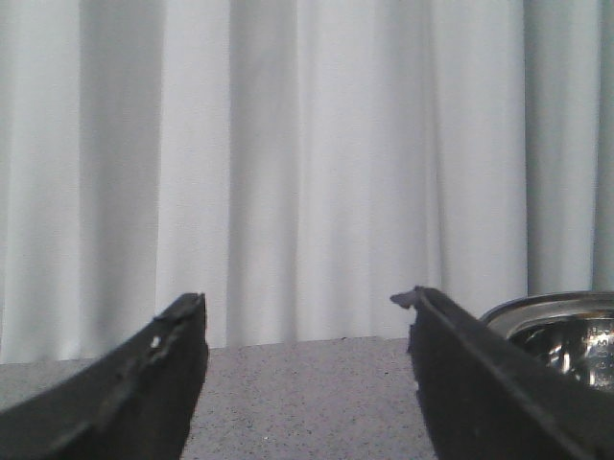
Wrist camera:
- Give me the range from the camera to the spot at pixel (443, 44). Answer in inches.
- 24.4 in or so.
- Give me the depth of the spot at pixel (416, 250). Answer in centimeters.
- Its depth is about 62.6 cm.
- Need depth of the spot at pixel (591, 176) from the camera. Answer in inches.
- It's about 25.6 in away.
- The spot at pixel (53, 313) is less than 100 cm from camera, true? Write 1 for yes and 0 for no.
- 1
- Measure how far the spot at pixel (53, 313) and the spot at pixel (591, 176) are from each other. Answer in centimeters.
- roughly 73.2 cm
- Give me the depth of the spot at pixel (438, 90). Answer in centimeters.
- The depth is 62.4 cm.
